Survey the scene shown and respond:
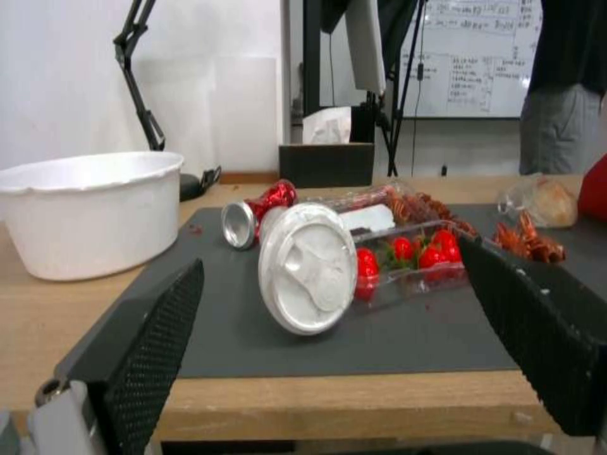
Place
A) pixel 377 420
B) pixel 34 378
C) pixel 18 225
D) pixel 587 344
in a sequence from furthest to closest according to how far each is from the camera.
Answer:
1. pixel 18 225
2. pixel 34 378
3. pixel 377 420
4. pixel 587 344

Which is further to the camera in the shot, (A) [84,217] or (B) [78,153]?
(B) [78,153]

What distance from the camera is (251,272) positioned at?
38.9 centimetres

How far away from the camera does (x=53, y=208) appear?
0.33m

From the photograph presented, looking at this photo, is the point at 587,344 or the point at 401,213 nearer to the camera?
the point at 587,344

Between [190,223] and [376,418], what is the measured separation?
425mm

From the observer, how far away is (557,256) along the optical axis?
0.37 m

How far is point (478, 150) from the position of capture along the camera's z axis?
2.98 m

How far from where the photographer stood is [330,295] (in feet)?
0.87

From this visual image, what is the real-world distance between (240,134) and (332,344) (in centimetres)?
59.5

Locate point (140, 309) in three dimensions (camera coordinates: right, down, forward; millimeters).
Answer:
(-44, 16, 85)

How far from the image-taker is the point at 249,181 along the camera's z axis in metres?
0.81

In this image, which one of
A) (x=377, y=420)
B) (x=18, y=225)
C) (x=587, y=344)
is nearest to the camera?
(x=587, y=344)

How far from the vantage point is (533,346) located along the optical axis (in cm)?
8.2

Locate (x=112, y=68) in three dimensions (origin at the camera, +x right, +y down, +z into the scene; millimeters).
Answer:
(-480, -312, 784)

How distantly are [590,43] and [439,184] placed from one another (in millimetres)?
810

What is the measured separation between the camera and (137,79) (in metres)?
0.79

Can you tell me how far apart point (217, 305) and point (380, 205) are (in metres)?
0.29

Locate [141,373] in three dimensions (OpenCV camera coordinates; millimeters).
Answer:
(-40, 26, 77)

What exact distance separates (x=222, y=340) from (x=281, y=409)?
88 mm

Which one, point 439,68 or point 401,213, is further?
point 439,68

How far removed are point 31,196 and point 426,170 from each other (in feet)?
10.10

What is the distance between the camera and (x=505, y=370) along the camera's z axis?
0.791 ft
